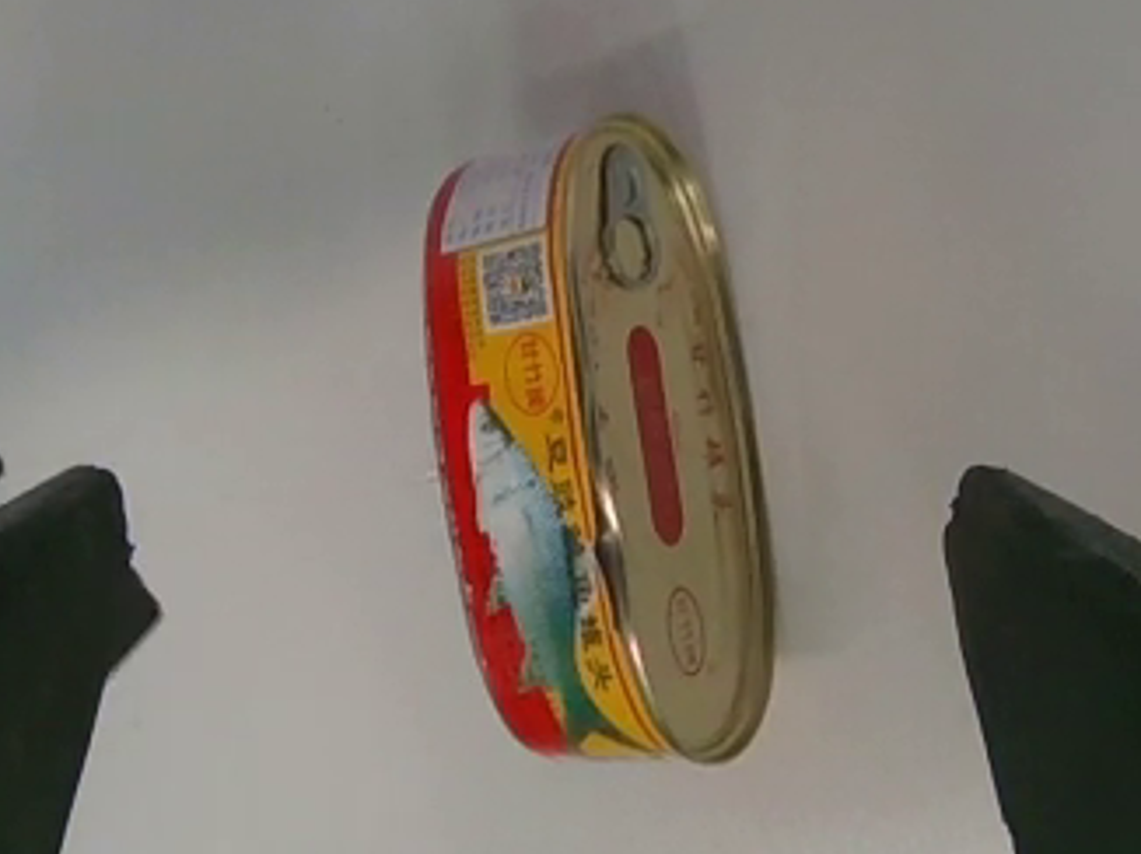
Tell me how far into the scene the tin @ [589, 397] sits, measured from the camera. roughly 0.281 m
